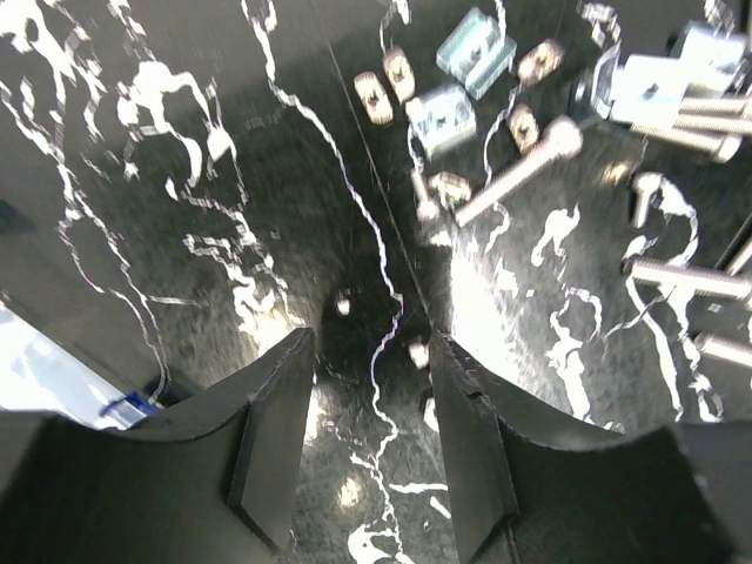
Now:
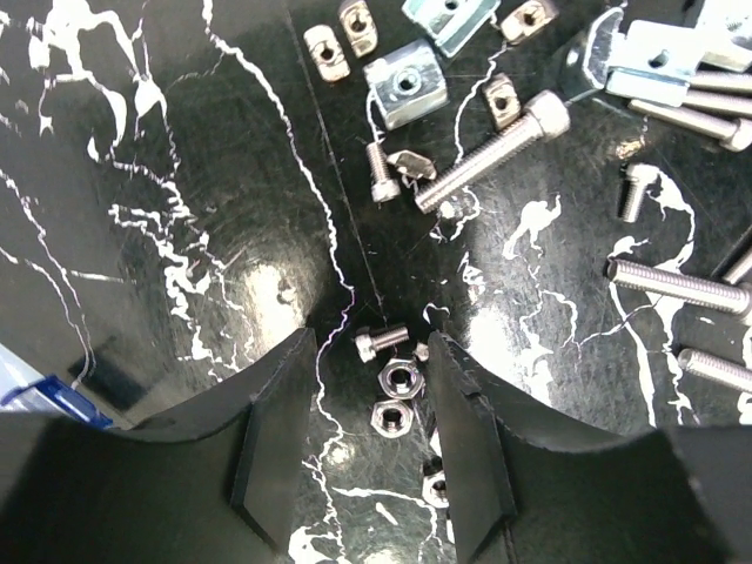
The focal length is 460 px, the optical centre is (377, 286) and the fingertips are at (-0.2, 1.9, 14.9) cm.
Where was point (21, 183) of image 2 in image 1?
[108, 222]
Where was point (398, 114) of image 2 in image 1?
[436, 145]
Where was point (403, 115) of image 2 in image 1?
[440, 146]
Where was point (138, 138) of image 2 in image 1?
[212, 179]
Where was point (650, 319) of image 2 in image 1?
[665, 310]
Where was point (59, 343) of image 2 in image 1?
[138, 363]
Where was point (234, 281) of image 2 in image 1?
[296, 298]
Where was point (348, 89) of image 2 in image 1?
[391, 128]
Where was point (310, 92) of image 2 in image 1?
[359, 132]
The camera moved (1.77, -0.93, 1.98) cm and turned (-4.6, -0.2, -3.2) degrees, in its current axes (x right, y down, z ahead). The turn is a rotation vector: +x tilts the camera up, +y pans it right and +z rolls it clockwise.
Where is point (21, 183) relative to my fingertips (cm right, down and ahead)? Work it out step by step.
Same point in image 1: (108, 222)
Lens distortion: small
Without the rotation = (108, 222) rotated by (4.6, 0.2, 3.2) degrees = (111, 169)
Disparity in x = 111 - 21 = 90 px
Pixels from centre = 111 - 377 = -266 px
Depth = (focal length × move right - pixels from centre × move ahead) / disparity = (460 × 1.77 - (-266) × 1.98) / 90 = (814.2 - (-526.68)) / 90 = 1340.88 / 90 = 14.9 cm
Right of the camera ≈ -11.7 cm
Down from the camera ≈ -3.4 cm
From the fingertips = (right, down, depth) - fingertips = (-11.7, -3.4, 14.9) - (-0.2, 1.9, 14.9) = (-11.5, -5.3, 0.0) cm
Is that point where the fingertips would close? no
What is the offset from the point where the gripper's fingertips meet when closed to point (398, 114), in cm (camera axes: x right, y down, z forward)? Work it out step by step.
Same point in image 1: (436, 145)
Lens distortion: small
Without the rotation = (436, 145) rotated by (4.6, 0.2, 3.2) degrees = (448, 107)
Disparity in x = 448 - 398 = 50 px
Pixels from centre = 448 - 377 = 71 px
Depth = (focal length × move right - pixels from centre × move ahead) / disparity = (460 × 1.77 - 71 × 1.98) / 50 = (814.2 - 140.58) / 50 = 673.62 / 50 = 13.5 cm
Right of the camera = (x - centre x) × depth / focal length = (398 - 377) × 13.5 / 460 = 0.6 cm
Down from the camera = (y - centre y) × depth / focal length = (114 - 286) × 13.5 / 460 = -5.0 cm
From the fingertips = (right, down, depth) - fingertips = (0.6, -5.0, 13.5) - (-0.2, 1.9, 14.9) = (0.8, -6.9, -1.4) cm
Is that point where the fingertips would close? no
